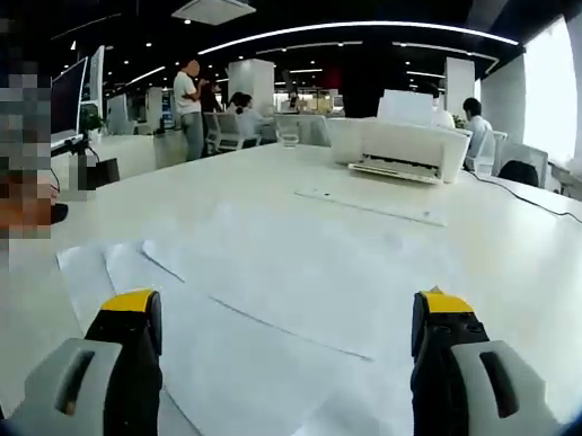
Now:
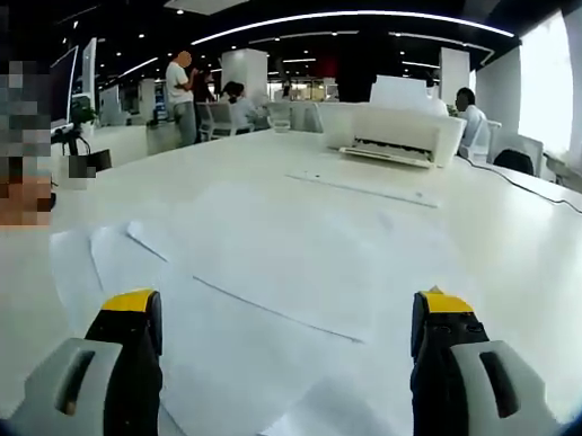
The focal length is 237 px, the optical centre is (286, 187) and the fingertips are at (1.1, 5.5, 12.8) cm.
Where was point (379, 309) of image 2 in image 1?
[385, 328]
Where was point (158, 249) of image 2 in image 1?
[174, 269]
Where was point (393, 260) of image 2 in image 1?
[400, 280]
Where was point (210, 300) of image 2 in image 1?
[225, 319]
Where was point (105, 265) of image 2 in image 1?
[122, 282]
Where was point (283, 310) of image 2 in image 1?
[293, 328]
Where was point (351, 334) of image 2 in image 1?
[358, 351]
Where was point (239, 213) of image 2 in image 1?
[251, 232]
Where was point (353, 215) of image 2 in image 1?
[362, 235]
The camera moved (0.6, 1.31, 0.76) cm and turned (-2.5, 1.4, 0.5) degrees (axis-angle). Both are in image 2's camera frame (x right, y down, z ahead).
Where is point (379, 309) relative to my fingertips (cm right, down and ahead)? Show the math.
Match in image 1: (385, 328)
Lens distortion: too large to triangulate
Estimated depth ≈ 15.6 cm
Right of the camera ≈ 7.2 cm
Down from the camera ≈ 9.5 cm
Offset = (right, down, depth) - fingertips = (7.2, 9.5, 15.6) - (1.1, 5.5, 12.8) = (6.1, 4.0, 2.8) cm
Would the fingertips close on that exact spot? no
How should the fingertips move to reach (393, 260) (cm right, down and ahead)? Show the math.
Match in image 1: (400, 280)
Lens distortion: too large to triangulate
Estimated depth ≈ 21.2 cm
Right of the camera ≈ 10.7 cm
Down from the camera ≈ 7.3 cm
Offset = (right, down, depth) - fingertips = (10.7, 7.3, 21.2) - (1.1, 5.5, 12.8) = (9.6, 1.8, 8.4) cm
Would the fingertips close on that exact spot? no
